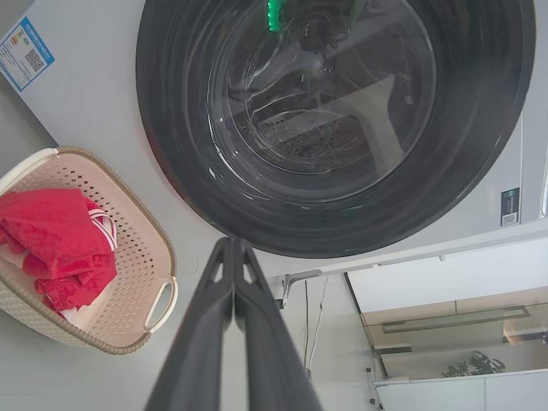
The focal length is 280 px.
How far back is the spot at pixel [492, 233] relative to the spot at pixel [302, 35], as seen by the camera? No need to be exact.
8 cm
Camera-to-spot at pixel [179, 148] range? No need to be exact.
38 cm
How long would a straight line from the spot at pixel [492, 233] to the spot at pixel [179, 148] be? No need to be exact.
47 cm
